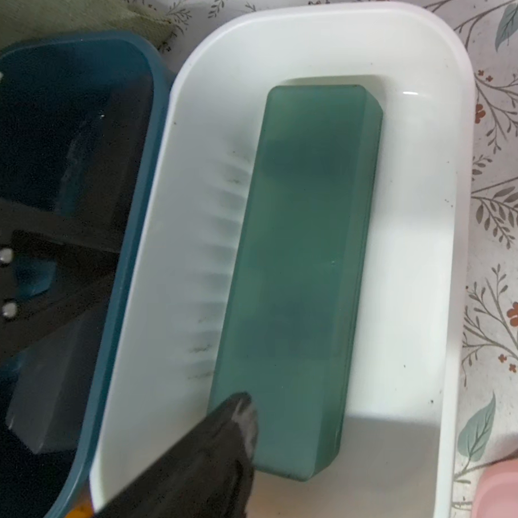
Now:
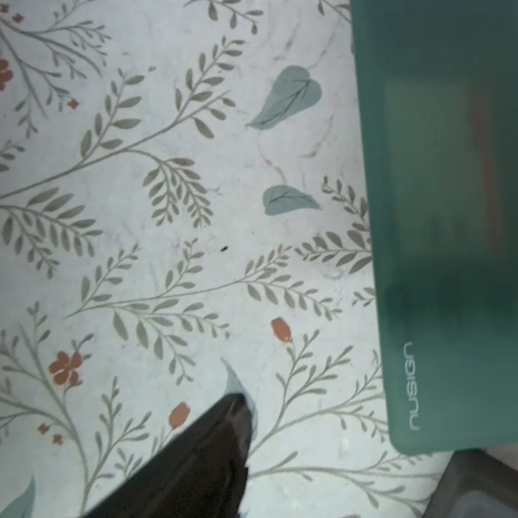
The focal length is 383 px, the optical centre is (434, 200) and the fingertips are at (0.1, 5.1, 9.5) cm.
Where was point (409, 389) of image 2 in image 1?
out of view
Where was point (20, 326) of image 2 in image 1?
[487, 281]
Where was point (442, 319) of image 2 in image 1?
out of view
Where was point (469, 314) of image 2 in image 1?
out of view
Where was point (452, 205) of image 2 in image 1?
out of view
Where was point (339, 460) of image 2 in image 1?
out of view
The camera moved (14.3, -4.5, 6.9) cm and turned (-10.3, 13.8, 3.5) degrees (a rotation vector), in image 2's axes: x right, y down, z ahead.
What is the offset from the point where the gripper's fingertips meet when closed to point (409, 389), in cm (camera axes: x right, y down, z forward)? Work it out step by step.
Match in image 1: out of view, so can't triangulate
Depth ≈ 13.1 cm
Right of the camera ≈ -0.9 cm
Down from the camera ≈ 6.1 cm
Offset = (right, down, depth) − fingertips = (-0.9, 6.1, 13.1) − (0.1, 5.1, 9.5) = (-1.0, 1.0, 3.6) cm
Between the fingers? no
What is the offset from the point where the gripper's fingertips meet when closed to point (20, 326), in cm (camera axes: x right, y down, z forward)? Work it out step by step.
Match in image 1: (487, 281)
Lens distortion: small
Corrected for the turn = (487, 281) rotated by (10.3, -13.8, -3.5) degrees = (397, 210)
Shift in x = 397 − 20 = 377 px
Pixels from centre = 397 − 434 = -37 px
Depth = (focal length × move right − pixels from centre × move ahead) ÷ shift = (383 × 14.3 − (-37) × 6.9) ÷ 377 = (5476.9 − (-255.3)) ÷ 377 = 5732.2 ÷ 377 = 15.2 cm
Right of the camera ≈ -16.5 cm
Down from the camera ≈ 4.7 cm
Offset = (right, down, depth) − fingertips = (-16.5, 4.7, 15.2) − (0.1, 5.1, 9.5) = (-16.6, -0.4, 5.7) cm
Between the fingers? no
